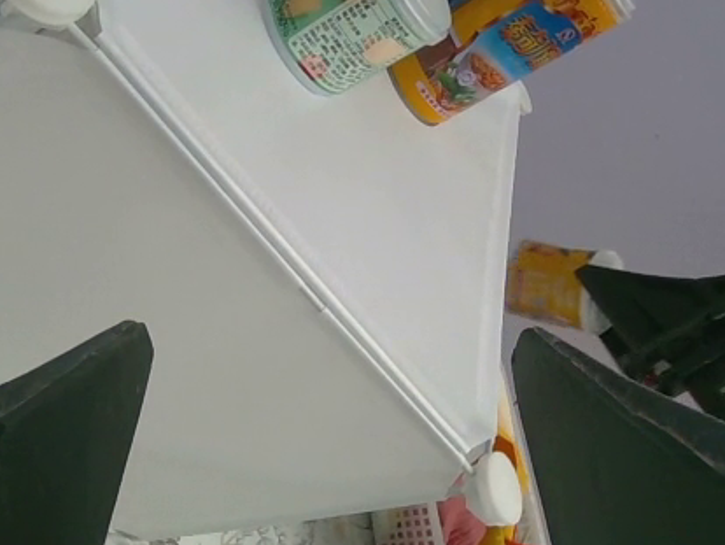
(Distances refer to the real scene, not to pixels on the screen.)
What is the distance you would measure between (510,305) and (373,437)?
0.257m

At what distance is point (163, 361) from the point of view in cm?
32.7

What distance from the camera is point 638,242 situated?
85.5 cm

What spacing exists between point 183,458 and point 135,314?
0.387ft

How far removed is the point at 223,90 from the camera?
0.886 ft

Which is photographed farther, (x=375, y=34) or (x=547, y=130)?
(x=547, y=130)

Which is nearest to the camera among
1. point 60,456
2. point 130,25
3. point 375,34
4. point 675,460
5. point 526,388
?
point 675,460

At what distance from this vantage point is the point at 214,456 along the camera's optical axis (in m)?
0.377

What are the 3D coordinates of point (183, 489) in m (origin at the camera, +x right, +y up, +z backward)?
(-0.109, -0.132, -0.412)

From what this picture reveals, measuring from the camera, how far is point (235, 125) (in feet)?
0.880

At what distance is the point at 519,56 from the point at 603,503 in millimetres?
359

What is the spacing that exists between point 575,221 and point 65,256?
739 millimetres

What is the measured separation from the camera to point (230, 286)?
28.1 cm

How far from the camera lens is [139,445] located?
1.274 ft

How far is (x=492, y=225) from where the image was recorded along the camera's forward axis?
1.558 feet

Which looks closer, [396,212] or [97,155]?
[97,155]

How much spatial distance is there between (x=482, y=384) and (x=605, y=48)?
0.693 meters

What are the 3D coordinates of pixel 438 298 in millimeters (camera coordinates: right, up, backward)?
(41, -14, -369)

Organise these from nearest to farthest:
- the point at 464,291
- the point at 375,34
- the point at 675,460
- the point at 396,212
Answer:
1. the point at 675,460
2. the point at 375,34
3. the point at 396,212
4. the point at 464,291

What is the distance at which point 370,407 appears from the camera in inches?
12.47

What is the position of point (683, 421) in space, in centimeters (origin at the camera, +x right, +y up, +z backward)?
(4.3, -2.0, -9.3)

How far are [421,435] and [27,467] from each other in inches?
9.62

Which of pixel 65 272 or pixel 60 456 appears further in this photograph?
pixel 65 272
